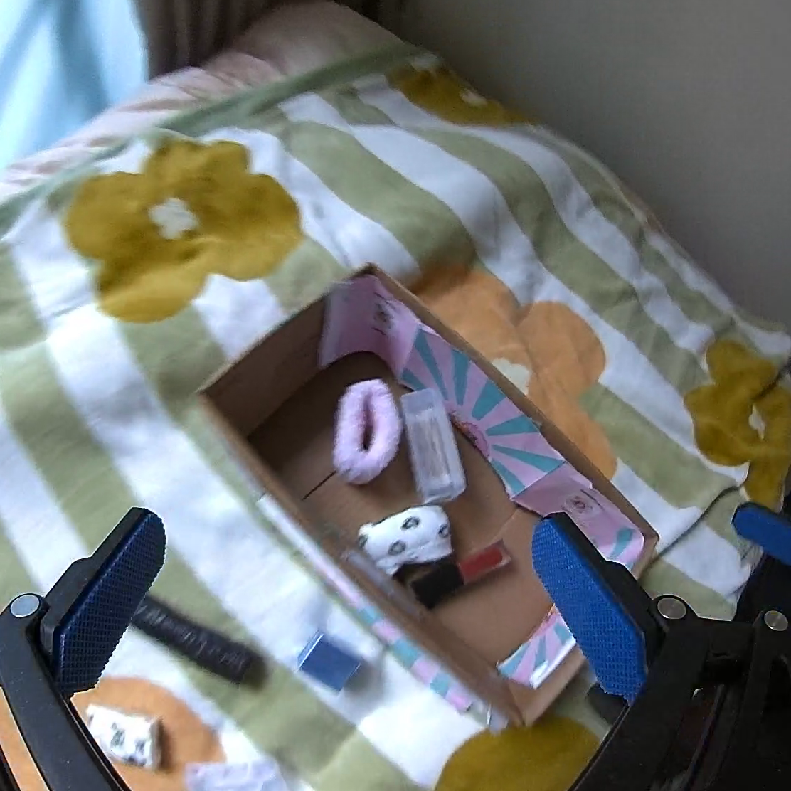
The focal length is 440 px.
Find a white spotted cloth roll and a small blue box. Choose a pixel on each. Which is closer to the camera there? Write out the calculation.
White spotted cloth roll: at (407, 538), depth: about 35.6 cm
Small blue box: at (329, 663), depth: about 30.7 cm
Compare the depths: 30.7 < 35.6
Closer to the camera: small blue box
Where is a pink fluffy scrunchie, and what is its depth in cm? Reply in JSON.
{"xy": [365, 435], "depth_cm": 37.3}
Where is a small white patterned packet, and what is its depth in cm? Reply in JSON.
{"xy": [126, 734], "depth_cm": 26.4}
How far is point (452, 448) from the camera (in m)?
0.36
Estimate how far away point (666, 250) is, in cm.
50.1
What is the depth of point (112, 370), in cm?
35.2
